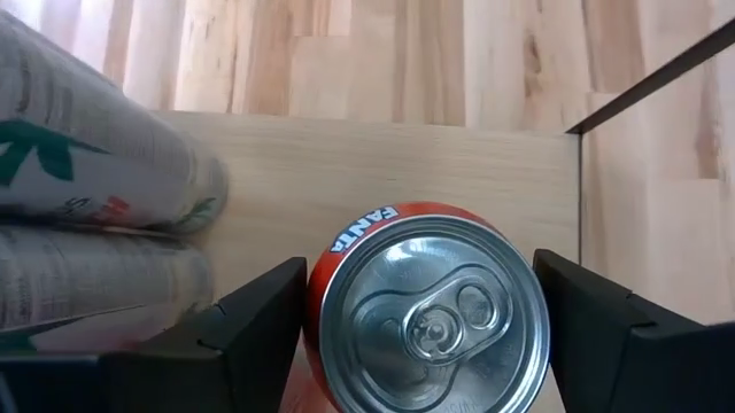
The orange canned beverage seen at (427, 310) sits 0.7 in from the gripper's fingertips.
